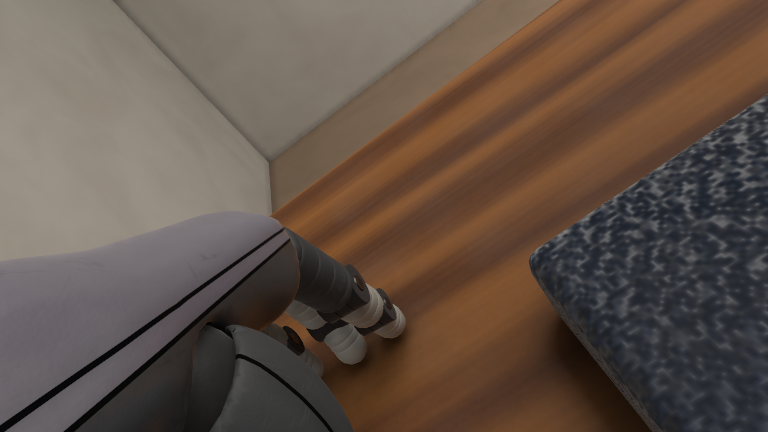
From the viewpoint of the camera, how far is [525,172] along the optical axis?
0.229 meters

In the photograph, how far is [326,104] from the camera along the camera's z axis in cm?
269.5

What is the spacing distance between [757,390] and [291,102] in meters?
2.703

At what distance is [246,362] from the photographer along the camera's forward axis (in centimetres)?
7.3

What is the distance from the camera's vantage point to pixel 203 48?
7.865ft

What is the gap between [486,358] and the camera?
0.566ft

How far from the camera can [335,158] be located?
2.301 metres

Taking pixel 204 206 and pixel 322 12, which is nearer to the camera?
pixel 204 206

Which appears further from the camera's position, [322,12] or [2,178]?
[322,12]

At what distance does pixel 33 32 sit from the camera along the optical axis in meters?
1.433

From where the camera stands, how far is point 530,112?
0.259m

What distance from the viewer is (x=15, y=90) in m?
1.191

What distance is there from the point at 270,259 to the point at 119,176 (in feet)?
4.781

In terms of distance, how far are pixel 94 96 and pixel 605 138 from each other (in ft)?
5.573

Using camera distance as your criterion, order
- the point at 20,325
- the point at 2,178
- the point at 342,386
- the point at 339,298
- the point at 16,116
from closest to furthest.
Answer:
the point at 20,325 → the point at 339,298 → the point at 342,386 → the point at 2,178 → the point at 16,116

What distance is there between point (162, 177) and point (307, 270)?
5.283 ft

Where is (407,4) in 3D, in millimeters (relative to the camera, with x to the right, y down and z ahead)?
(127, -1139, 2521)

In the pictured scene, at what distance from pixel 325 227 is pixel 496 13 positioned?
2.393m

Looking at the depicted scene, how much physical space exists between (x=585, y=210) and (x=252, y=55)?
2549 millimetres

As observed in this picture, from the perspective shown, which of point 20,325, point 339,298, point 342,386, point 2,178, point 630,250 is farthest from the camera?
point 2,178

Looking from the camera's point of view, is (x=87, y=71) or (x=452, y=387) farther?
(x=87, y=71)

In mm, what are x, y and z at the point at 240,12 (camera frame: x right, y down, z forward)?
(-722, -1023, 2354)

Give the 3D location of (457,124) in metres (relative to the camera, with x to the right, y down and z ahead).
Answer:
(0.046, -0.058, 0.294)
